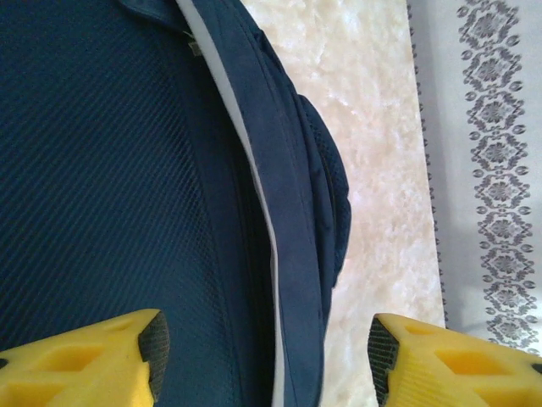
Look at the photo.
Prompt: How far apart, point to point, are point (503, 212) and point (370, 242)? [mm] Just the number.
Response: 265

Prompt: How far apart, point to point, are point (175, 19) and point (523, 72)? [mm] Just the number.
Response: 498

Prompt: How far apart, point to point, are point (375, 347) and point (417, 328)? [mm] Just the number.
Response: 14

Prompt: From where this photo was taken, how far away is point (370, 242)? [mm] Just the number.
Response: 400

Prompt: Compute the depth of point (175, 19) in camera coordinates. [mm] Just the number.
Response: 149

